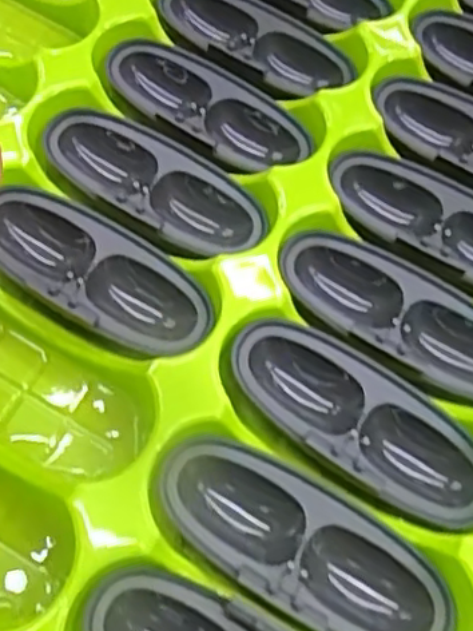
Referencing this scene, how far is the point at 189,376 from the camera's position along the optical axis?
0.177 meters

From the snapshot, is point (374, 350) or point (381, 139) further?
point (381, 139)

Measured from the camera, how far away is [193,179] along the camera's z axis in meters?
0.209

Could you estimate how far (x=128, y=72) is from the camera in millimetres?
218

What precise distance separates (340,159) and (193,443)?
90mm

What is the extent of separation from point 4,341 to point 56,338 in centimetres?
1.5

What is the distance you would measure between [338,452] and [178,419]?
37 millimetres

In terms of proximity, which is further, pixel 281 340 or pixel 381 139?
pixel 381 139

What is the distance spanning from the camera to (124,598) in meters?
0.168

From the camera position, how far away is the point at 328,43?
23.0 cm

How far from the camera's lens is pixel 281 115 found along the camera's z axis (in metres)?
0.220

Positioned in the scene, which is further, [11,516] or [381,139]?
[381,139]

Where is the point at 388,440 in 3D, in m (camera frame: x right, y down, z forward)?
(0.036, 0.029, 0.189)

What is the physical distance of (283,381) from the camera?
0.189 meters

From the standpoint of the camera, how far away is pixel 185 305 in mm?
196

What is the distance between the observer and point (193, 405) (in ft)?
0.575

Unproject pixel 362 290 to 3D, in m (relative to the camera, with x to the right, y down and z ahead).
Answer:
(0.033, -0.007, 0.204)

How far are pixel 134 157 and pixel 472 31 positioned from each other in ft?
0.389

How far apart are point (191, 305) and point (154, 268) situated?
0.014 m

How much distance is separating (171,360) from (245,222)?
0.048m

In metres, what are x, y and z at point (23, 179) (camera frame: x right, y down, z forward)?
(-0.056, -0.036, 0.195)
